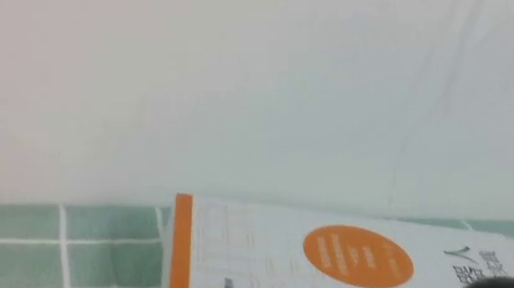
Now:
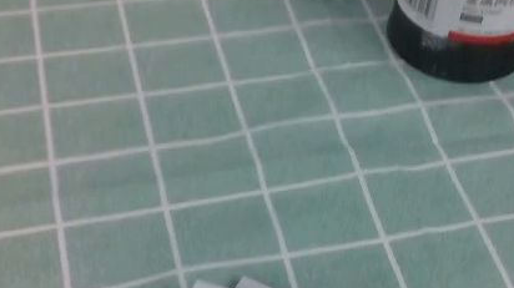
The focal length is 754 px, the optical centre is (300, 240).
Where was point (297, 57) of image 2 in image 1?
out of view
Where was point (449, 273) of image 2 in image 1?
out of view
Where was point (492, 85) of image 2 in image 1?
out of view
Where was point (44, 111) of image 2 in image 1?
out of view
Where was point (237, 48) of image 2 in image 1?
out of view
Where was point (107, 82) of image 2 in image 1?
out of view
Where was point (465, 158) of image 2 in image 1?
out of view
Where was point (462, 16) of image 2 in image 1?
out of view
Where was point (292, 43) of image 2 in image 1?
out of view
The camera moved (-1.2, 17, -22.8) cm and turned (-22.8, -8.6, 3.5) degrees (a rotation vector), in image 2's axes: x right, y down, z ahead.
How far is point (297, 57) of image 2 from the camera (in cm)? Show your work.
Match in image 1: out of view, so can't triangulate
Depth: about 44.0 cm
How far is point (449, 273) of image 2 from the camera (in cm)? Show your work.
Match in image 1: out of view, so can't triangulate
Depth: about 35.0 cm
